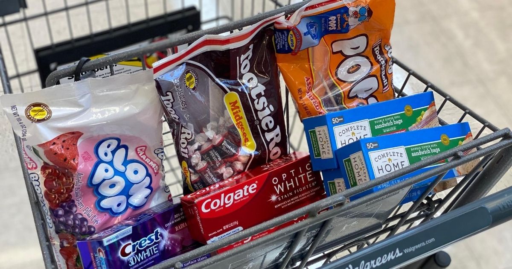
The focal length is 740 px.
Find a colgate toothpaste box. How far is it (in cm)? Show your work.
Pixel: (251, 197)
Edges: (187, 223), (318, 172)
Size in pixels = √((318 - 187)² + (223 - 172)²) = 141 px
Actual size ≈ 17.2 cm
Depth = focal length · actual size / size in pixels = 740 · 17.2 / 141 = 90.3 cm
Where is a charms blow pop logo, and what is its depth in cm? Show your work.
Pixel: (118, 178)
Edges: (105, 138), (129, 207)
Size in pixels = √((129 - 105)² + (207 - 138)²) = 73 px
Actual size ≈ 9.0 cm
Depth = focal length · actual size / size in pixels = 740 · 9.0 / 73 = 91.2 cm
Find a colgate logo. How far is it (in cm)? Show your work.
Pixel: (228, 198)
Edges: (200, 209), (257, 186)
Size in pixels = √((257 - 200)² + (209 - 186)²) = 61 px
Actual size ≈ 7.3 cm
Depth = focal length · actual size / size in pixels = 740 · 7.3 / 61 = 88.6 cm
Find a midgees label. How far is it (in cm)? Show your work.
Pixel: (240, 120)
Edges: (228, 92), (252, 151)
Size in pixels = √((252 - 228)² + (151 - 92)²) = 64 px
Actual size ≈ 8.2 cm
Depth = focal length · actual size / size in pixels = 740 · 8.2 / 64 = 94.8 cm
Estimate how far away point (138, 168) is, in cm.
93.3
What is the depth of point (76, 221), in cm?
90.5
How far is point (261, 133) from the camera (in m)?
0.980
